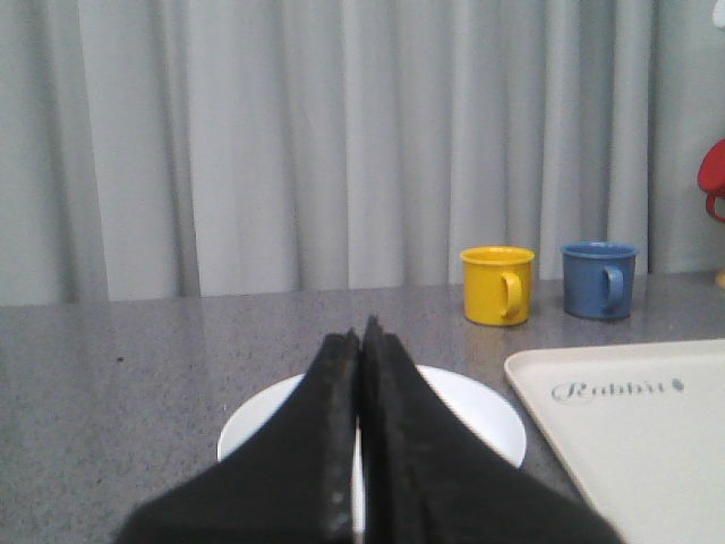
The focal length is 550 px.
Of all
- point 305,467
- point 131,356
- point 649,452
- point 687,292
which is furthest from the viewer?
point 687,292

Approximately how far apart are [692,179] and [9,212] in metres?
0.874

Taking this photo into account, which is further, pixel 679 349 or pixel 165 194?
pixel 165 194

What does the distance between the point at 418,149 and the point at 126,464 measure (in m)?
0.512

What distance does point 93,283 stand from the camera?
2.432 ft

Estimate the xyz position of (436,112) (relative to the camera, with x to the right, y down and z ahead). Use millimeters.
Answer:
(95, -174, 722)

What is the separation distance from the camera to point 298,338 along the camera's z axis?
1.859ft

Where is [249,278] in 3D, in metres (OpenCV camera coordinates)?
(-0.151, 0.042, 0.736)

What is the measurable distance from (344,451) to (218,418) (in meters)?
0.358

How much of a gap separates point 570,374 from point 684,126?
454mm

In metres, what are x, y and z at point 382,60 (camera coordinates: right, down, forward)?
(0.024, -0.234, 0.700)

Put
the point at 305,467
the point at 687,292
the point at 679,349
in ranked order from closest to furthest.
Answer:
the point at 305,467 < the point at 679,349 < the point at 687,292

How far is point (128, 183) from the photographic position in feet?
2.313

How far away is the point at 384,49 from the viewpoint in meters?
0.699

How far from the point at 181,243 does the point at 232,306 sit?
0.400ft

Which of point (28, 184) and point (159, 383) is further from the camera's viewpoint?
point (28, 184)

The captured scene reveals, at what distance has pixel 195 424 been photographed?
0.399 meters

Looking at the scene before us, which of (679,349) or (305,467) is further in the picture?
(679,349)

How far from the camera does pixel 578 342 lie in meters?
0.520

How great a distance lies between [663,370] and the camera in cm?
44.5

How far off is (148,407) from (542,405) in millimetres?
294

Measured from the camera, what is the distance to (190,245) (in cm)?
74.2

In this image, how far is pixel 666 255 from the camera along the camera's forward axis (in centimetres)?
75.0
